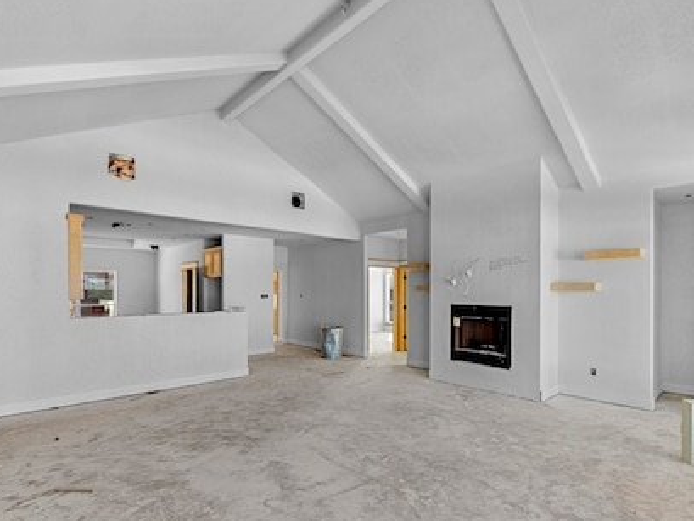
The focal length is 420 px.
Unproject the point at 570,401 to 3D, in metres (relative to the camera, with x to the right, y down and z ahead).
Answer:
(2.77, 1.75, 4.95)

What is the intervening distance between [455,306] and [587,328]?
5.66 ft

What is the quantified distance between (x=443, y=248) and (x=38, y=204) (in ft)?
16.6

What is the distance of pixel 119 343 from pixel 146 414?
1.34m

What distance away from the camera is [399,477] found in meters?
2.91

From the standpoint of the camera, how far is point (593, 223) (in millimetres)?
5224

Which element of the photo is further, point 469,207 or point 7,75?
point 469,207

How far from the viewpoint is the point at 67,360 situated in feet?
16.7

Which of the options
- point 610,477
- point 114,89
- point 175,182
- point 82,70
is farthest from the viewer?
point 175,182

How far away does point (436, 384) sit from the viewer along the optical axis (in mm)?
5937

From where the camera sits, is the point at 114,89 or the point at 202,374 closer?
the point at 114,89

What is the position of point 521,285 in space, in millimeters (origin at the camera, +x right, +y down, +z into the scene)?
(2228, 343, 5256)

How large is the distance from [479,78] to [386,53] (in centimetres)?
102

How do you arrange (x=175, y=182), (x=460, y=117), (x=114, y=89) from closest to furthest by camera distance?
(x=114, y=89)
(x=460, y=117)
(x=175, y=182)

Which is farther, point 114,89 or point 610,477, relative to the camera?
point 114,89

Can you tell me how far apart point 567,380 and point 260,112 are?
567 centimetres

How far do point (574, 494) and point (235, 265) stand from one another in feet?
23.0

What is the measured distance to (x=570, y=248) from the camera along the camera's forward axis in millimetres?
5389

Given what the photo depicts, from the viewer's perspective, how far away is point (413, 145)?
5945mm

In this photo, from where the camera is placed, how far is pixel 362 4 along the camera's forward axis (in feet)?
12.9

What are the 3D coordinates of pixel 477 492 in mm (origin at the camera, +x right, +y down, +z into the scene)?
(877, 1560, 2660)

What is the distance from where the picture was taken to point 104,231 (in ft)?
26.7

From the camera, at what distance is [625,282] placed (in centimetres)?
489
